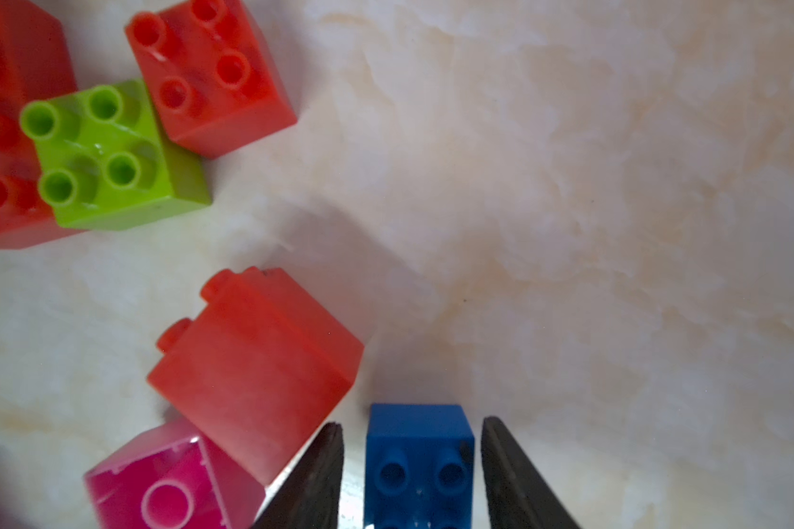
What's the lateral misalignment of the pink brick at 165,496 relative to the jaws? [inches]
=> left 2.8 in
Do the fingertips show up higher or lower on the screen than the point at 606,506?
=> higher
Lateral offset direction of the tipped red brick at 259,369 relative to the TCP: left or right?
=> left
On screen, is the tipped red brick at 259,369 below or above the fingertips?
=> above
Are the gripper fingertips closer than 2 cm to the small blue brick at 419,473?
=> yep
